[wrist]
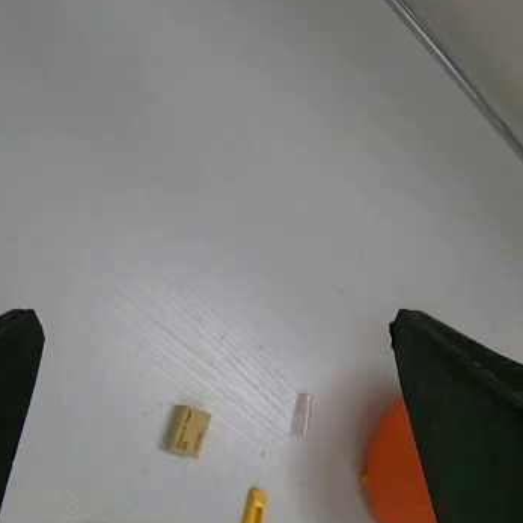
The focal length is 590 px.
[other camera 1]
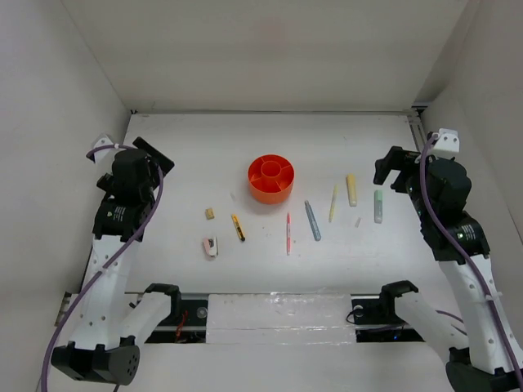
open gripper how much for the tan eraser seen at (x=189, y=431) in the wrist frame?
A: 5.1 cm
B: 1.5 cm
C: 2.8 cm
C
